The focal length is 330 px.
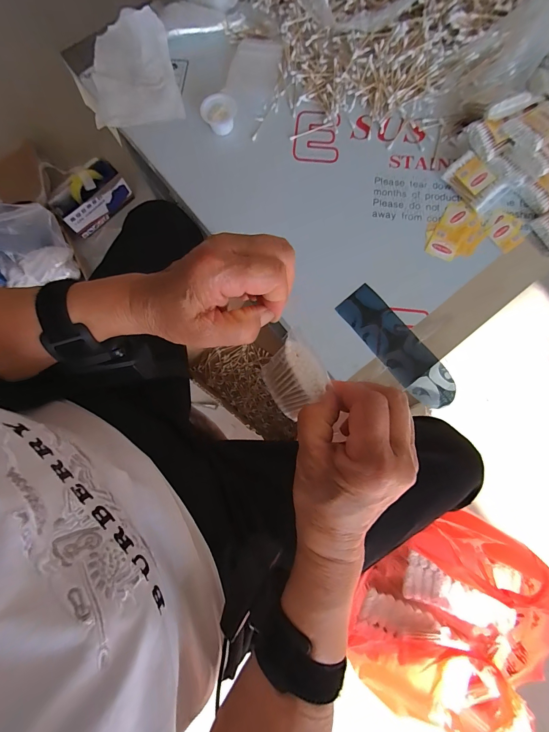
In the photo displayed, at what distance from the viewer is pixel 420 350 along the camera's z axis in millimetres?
445

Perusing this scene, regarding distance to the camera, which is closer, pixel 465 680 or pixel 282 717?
pixel 282 717

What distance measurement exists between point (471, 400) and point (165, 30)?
99.2cm

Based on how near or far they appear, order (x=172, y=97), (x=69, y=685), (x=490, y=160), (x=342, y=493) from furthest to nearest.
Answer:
1. (x=172, y=97)
2. (x=490, y=160)
3. (x=342, y=493)
4. (x=69, y=685)

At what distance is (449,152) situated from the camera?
1.606ft

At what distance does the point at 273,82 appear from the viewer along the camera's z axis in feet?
1.688

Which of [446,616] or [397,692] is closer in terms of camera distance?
[397,692]

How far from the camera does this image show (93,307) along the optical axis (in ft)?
0.762

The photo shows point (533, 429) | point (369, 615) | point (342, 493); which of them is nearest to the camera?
point (342, 493)

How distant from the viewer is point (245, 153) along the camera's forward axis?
1.691ft

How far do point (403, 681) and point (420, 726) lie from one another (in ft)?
1.450

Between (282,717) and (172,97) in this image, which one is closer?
(282,717)

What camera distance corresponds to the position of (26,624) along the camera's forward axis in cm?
12.6

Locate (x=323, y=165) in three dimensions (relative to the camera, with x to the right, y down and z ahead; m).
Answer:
(0.074, -0.306, 0.500)

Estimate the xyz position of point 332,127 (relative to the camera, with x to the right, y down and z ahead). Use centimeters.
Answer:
(9.0, -36.9, 50.8)

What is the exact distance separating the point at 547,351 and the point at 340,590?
3.270 feet

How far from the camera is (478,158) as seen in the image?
468mm

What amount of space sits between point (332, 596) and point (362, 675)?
554 millimetres

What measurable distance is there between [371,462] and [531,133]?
1.725ft

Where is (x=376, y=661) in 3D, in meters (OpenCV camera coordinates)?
(0.178, 0.517, 0.575)

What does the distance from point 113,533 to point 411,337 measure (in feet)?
1.335

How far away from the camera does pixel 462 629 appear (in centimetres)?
60.3

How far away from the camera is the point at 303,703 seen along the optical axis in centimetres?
19.7
